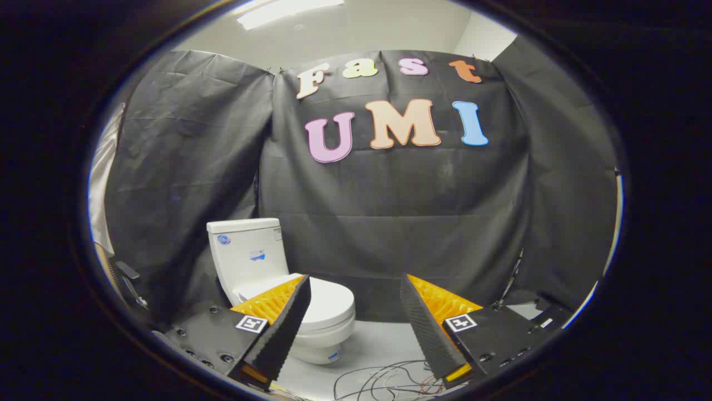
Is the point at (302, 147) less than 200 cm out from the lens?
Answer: yep
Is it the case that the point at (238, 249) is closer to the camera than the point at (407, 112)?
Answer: yep
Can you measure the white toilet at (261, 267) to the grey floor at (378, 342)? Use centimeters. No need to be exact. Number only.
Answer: 70
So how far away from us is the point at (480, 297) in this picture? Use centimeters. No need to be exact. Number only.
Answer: 77
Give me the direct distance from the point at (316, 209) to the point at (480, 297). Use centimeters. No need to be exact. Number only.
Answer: 113
